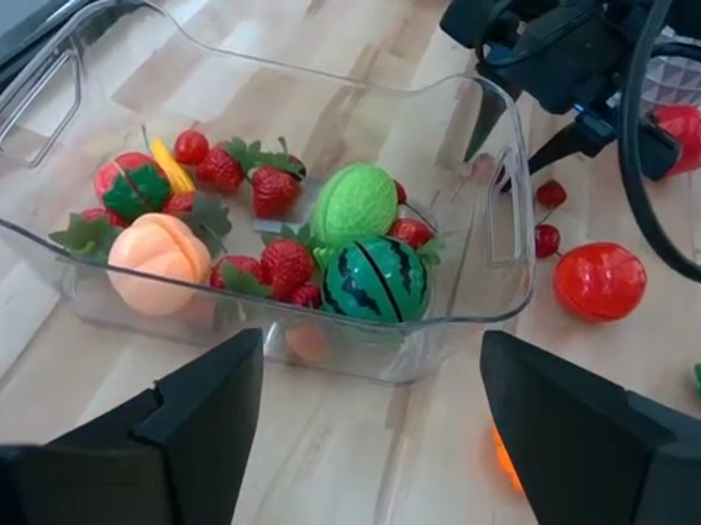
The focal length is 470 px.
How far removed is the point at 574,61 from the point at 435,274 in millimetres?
150

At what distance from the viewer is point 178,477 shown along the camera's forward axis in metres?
0.06

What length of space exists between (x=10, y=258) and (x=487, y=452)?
0.31m

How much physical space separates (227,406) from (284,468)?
0.19m

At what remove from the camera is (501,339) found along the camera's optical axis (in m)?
0.10

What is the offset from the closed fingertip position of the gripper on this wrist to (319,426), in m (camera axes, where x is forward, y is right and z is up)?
(0.151, -0.023, -0.071)

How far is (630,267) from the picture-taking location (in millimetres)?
308

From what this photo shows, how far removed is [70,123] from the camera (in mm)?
347

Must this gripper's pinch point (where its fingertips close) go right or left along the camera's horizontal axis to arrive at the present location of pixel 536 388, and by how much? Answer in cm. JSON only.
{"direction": "right", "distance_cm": 2.7}

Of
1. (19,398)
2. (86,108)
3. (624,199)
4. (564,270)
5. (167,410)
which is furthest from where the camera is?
(624,199)

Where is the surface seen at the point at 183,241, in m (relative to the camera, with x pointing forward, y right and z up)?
(0.259, -0.093, 0.012)

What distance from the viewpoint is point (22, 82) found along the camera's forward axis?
0.735ft

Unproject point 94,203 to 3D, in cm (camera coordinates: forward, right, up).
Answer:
(31.3, -17.4, 4.0)

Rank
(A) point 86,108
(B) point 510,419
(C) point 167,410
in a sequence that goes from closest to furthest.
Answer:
1. (C) point 167,410
2. (B) point 510,419
3. (A) point 86,108

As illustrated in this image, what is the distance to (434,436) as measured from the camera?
269 millimetres

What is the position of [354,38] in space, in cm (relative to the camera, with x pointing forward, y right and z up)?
(47.3, 0.3, 22.3)

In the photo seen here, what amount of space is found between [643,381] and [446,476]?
0.15 m

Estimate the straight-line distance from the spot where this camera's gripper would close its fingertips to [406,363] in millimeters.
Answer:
164

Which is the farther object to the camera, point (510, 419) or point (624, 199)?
point (624, 199)

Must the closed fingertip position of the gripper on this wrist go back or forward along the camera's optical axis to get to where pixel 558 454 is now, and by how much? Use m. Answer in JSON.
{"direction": "back", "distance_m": 0.032}

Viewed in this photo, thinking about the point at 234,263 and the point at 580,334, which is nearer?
the point at 234,263

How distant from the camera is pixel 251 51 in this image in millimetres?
433

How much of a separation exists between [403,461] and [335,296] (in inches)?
3.86

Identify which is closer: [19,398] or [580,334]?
[19,398]

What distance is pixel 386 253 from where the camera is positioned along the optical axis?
25.4 centimetres

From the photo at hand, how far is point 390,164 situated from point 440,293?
121 mm

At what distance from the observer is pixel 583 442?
7.2cm
